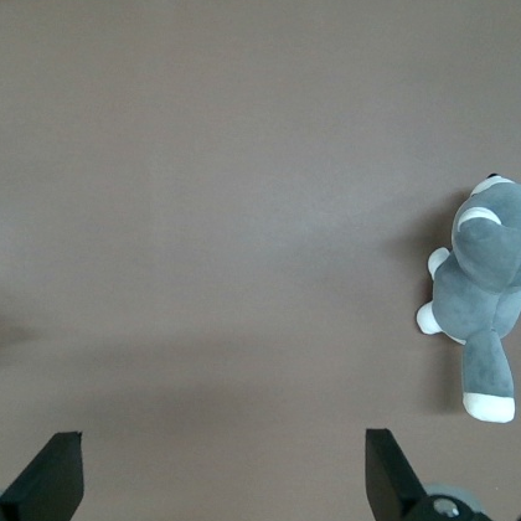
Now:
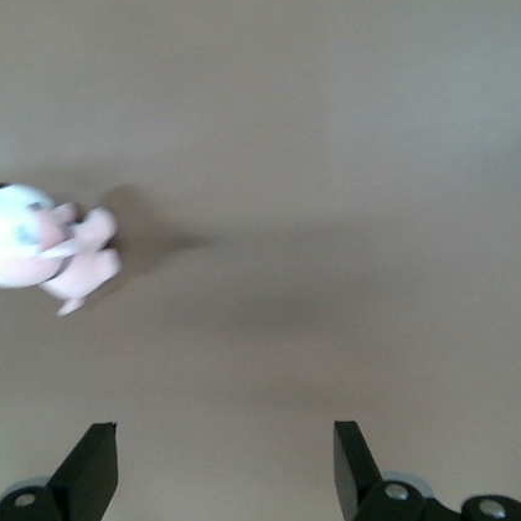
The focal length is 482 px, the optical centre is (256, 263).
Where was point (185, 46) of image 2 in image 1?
[25, 161]
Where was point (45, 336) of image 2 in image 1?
out of view
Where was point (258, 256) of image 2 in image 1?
[87, 348]
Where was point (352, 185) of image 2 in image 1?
[172, 284]
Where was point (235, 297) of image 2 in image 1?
[63, 389]
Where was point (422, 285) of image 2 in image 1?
[232, 370]
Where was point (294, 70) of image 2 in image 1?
[122, 187]
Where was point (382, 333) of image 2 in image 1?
[201, 415]
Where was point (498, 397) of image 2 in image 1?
[300, 466]
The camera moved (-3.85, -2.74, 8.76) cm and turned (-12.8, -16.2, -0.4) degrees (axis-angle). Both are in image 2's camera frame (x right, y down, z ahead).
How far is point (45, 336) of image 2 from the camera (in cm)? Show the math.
Same point in image 1: out of view, so can't triangulate
Estimated depth: about 70.8 cm
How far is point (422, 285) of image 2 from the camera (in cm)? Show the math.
Same point in image 1: (232, 370)
Lens distortion: small
Corrected for the turn = (232, 370) rotated by (12.8, 16.2, 0.4) degrees = (369, 262)
Disparity in x = 369 - 422 = -53 px
Pixels from centre = 369 - 256 = 113 px
Depth = (focal length * move right - pixels from centre * move ahead) / disparity = (482 * (-3.85) - 113 * 8.76) / (-53) = (-1855.7 - 989.88) / (-53) = -2845.58 / (-53) = 53.7 cm
